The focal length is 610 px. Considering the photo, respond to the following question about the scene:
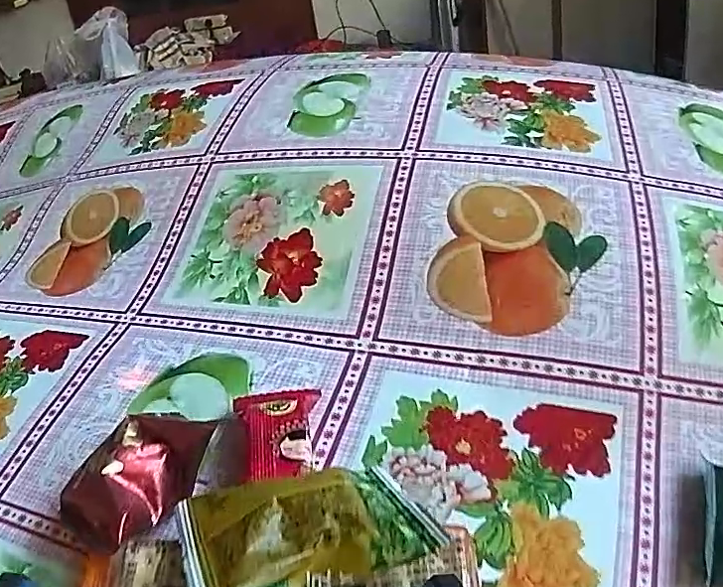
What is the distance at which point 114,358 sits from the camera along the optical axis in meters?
0.264

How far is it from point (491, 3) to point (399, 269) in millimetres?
1980

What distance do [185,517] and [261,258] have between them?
6.30 inches

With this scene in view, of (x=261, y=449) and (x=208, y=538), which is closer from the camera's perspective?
(x=208, y=538)

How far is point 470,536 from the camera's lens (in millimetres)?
169

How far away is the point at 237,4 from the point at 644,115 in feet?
7.202

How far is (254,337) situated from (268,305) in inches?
0.80

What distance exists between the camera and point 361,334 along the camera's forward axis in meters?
0.263

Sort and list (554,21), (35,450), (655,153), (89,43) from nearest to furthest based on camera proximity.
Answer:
(35,450) → (655,153) → (554,21) → (89,43)

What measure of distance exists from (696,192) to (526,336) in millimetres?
138

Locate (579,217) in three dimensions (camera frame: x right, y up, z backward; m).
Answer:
(0.105, 0.039, -0.280)

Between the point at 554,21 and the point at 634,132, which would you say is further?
the point at 554,21

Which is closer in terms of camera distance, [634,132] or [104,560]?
[104,560]

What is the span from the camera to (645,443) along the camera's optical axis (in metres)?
0.208

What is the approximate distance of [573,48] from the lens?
1.876 metres

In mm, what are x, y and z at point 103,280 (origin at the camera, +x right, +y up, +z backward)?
(-141, 10, -318)

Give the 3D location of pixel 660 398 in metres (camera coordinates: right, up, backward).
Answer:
(0.119, -0.034, -0.218)

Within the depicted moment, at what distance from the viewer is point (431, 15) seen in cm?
188.3

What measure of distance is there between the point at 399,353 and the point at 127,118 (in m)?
0.304

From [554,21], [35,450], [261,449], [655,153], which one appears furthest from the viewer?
[554,21]

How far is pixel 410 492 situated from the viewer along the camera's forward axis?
199mm

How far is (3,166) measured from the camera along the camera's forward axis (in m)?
0.458

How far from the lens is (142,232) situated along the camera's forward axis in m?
0.336
